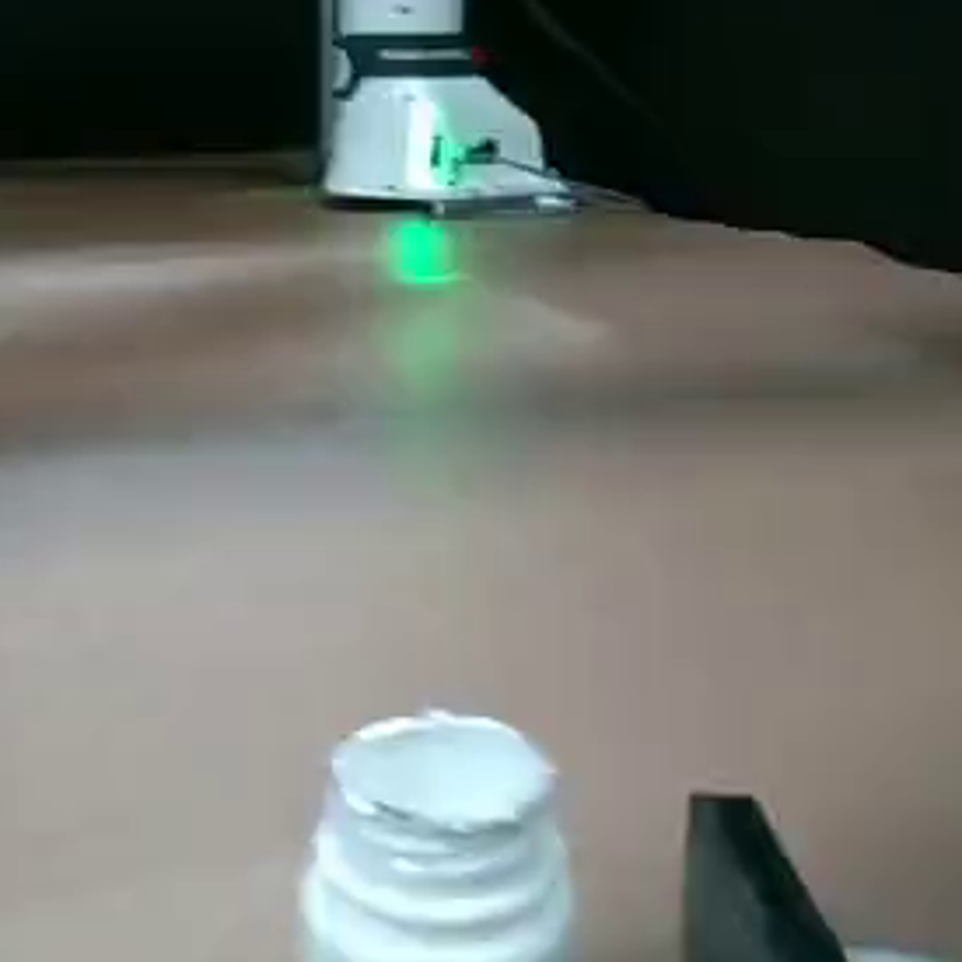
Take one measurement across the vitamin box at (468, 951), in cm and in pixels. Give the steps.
Actual size ≈ 3.2 cm
Edges: (306, 951), (571, 951)
Size in pixels = 571 - 306 = 265 px
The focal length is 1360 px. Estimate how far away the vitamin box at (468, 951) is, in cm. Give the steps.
Depth = focal length · actual size / size in pixels = 1360 · 3.2 / 265 = 16.4 cm
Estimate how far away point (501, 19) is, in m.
1.28
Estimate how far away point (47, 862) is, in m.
0.24
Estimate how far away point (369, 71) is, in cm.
117.8
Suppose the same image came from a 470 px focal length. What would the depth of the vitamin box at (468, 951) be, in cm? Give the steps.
Depth = focal length · actual size / size in pixels = 470 · 3.2 / 265 = 5.7 cm
